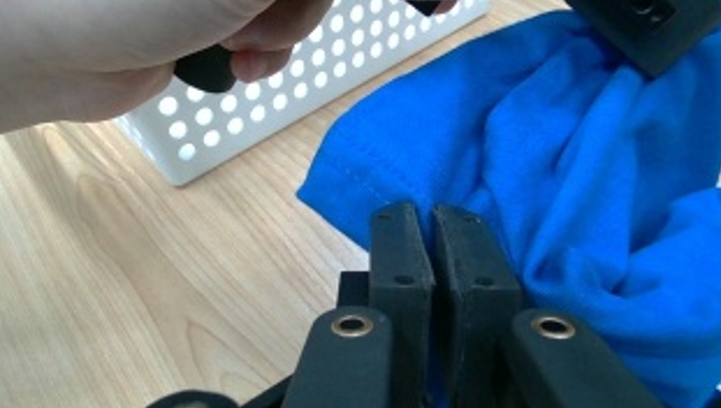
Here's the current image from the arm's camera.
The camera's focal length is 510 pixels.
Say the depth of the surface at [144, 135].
approximately 25 cm
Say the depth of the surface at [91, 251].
approximately 26 cm
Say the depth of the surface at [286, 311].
approximately 23 cm
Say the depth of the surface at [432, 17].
approximately 34 cm
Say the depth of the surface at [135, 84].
approximately 14 cm
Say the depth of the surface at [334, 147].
approximately 11 cm
